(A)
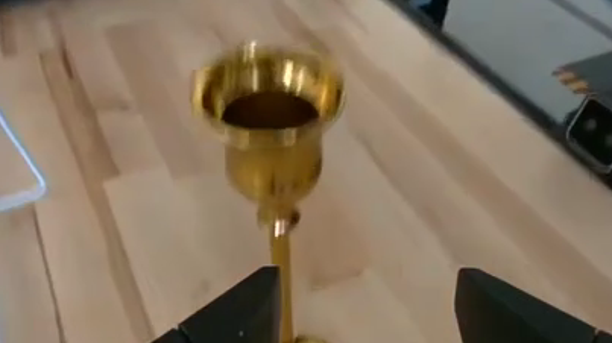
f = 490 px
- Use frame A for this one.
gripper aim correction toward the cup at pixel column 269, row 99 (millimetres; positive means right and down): [-24, -38]
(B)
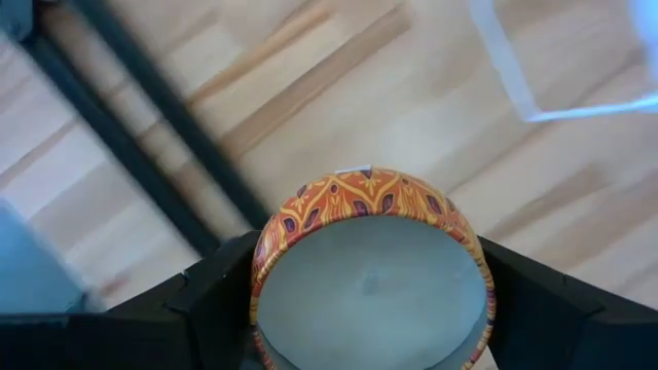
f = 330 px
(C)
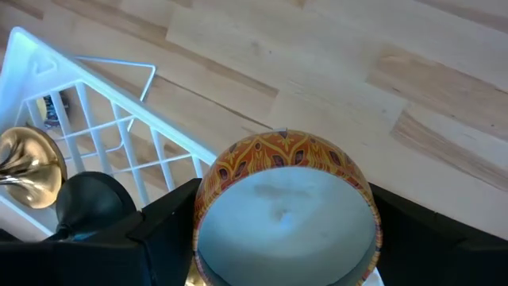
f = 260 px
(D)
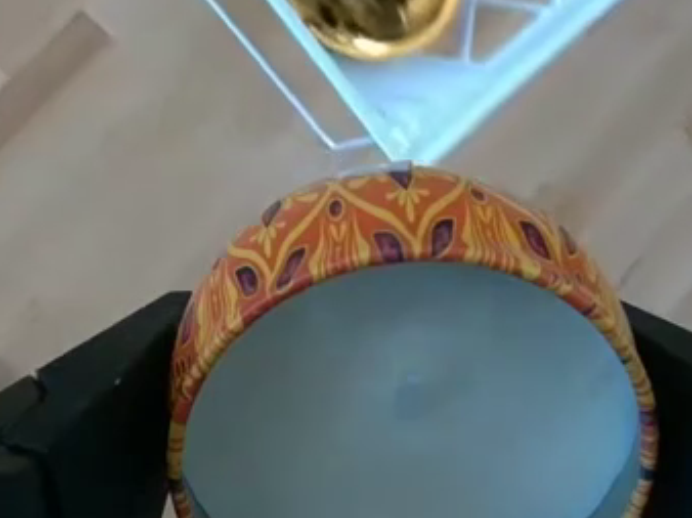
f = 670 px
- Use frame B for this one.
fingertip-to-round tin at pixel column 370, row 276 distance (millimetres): 22
